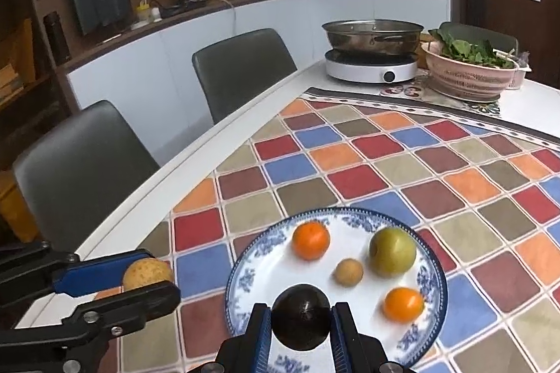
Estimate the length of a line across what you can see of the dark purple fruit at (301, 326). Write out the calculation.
True size ≈ 2.7 cm
Opposite edges: (301, 284), (301, 350)
Size in the image = 350 − 284 = 66 px
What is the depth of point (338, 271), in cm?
30.1
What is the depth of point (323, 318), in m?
0.11
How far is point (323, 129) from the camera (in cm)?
55.1
